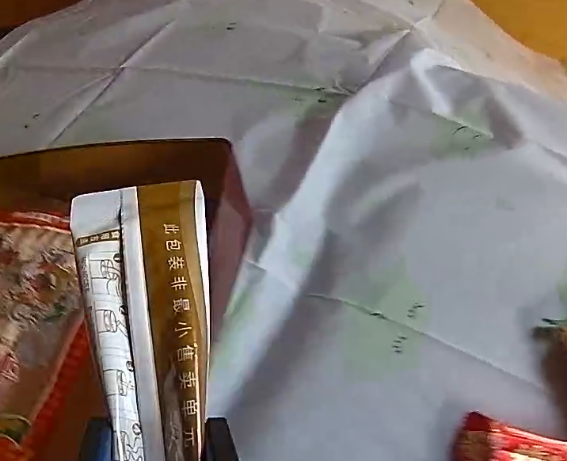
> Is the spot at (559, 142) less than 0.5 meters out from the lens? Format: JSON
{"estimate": true}
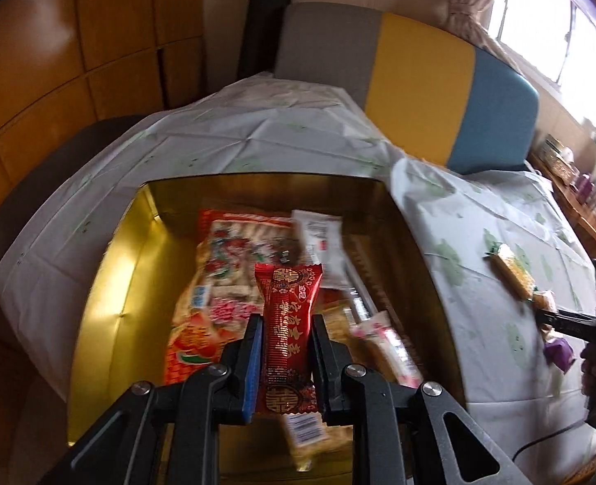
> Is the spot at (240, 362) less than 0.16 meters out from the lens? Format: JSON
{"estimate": true}
